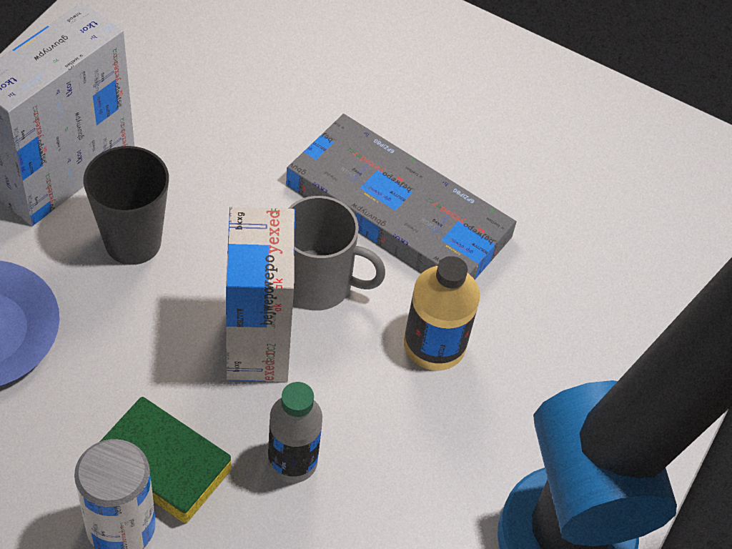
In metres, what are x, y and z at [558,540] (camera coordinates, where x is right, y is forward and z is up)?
(0.179, 1.242, -0.247)

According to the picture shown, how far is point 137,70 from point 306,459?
0.581 metres

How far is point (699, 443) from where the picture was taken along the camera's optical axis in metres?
1.394

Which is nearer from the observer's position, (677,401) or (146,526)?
(677,401)

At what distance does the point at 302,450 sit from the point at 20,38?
0.685 m

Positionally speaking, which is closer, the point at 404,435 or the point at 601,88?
the point at 404,435

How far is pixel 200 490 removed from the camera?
1287 mm

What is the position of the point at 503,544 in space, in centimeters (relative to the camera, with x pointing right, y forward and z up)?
(13.2, 128.9, -26.0)

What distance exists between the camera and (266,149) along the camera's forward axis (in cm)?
156.9

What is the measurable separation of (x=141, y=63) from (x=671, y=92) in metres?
1.338

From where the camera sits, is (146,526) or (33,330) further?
(33,330)

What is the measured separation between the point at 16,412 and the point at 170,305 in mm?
197

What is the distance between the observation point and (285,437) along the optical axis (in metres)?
1.256

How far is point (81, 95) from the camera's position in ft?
4.615

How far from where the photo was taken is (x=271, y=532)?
4.264 feet

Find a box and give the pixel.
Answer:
(259,293)

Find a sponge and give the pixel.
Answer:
(173, 457)

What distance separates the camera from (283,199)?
1530mm

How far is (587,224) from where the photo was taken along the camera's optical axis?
154.5 cm
